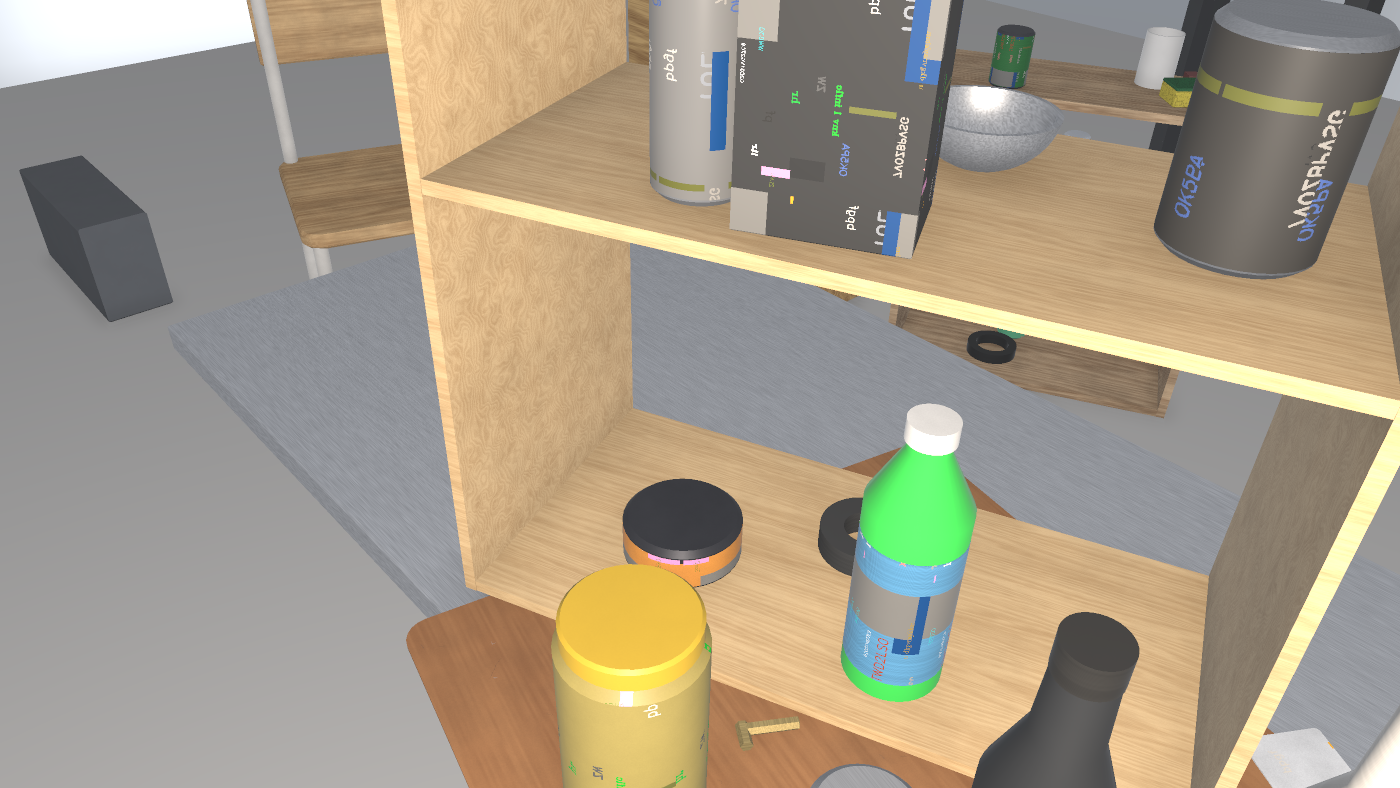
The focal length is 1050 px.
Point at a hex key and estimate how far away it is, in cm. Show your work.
Pixel: (763, 728)
Edge pixels: (738, 736), (799, 722)
Apparent size = sqrt((799 - 738)**2 + (736 - 722)**2) = 63 px
Real size ~ 3.8 cm
Distance from the camera = focal length * real size / apparent size = 1050 * 3.8 / 63 = 63.3 cm
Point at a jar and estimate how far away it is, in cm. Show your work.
Pixel: (632, 680)
Edge pixels: (554, 676), (710, 676)
Apparent size = 710 - 554 = 156 px
Real size ~ 7.7 cm
Distance from the camera = focal length * real size / apparent size = 1050 * 7.7 / 156 = 51.8 cm
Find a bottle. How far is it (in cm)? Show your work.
Pixel: (909, 561)
Edge pixels: (857, 541), (965, 563)
Apparent size = sqrt((965 - 857)**2 + (563 - 541)**2) = 110 px
Real size ~ 6.1 cm
Distance from the camera = focal length * real size / apparent size = 1050 * 6.1 / 110 = 58.2 cm
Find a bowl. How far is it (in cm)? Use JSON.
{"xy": [996, 119], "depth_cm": 61.6}
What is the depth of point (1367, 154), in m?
3.720
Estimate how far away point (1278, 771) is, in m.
0.624
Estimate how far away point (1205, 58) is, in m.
0.468
